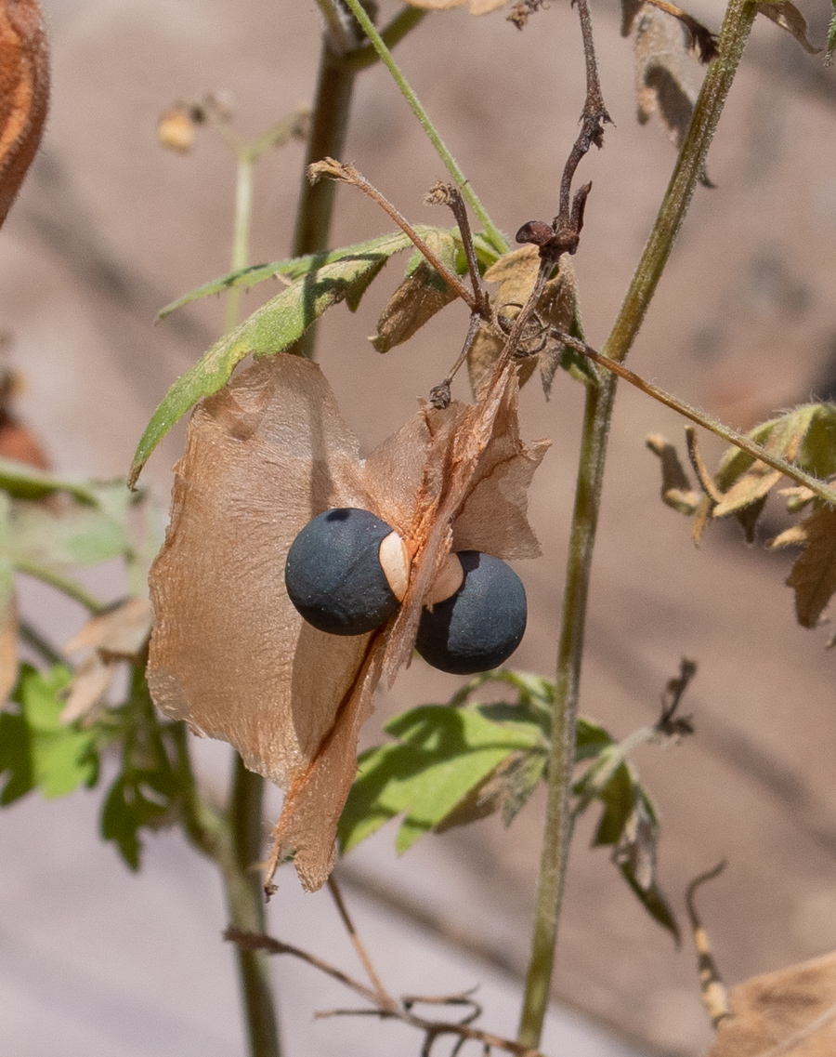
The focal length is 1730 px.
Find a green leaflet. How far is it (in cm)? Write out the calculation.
Location: (271, 330)
Edges: (128, 476), (398, 232)
Apparent size = sqrt((398 - 128)^2 + (476 - 232)^2) = 364 px
Actual size ≈ 1.5 cm
Distance = focal length * actual size / apparent size = 1730 * 1.5 / 364 = 7.1 cm
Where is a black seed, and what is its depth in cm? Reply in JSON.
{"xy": [340, 573], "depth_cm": 6.6}
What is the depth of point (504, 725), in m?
0.092
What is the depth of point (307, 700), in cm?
7.1
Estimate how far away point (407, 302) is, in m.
0.072
